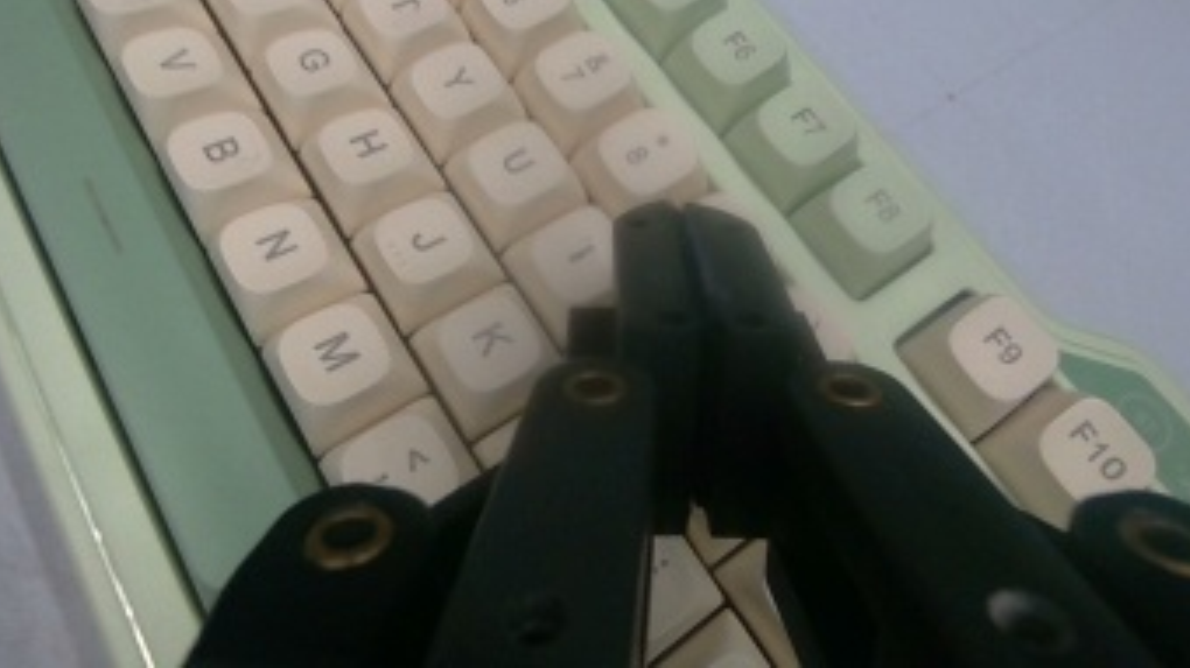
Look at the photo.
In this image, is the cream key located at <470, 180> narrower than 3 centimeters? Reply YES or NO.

YES

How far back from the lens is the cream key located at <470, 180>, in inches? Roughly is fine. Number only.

5

